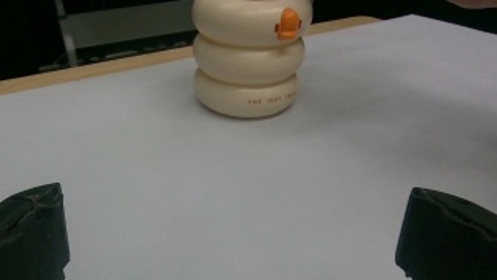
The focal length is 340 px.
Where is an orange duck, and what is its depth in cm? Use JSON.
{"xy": [247, 65], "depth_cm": 27.7}
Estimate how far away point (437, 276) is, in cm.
7.5
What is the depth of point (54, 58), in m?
1.618
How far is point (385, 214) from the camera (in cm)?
21.9
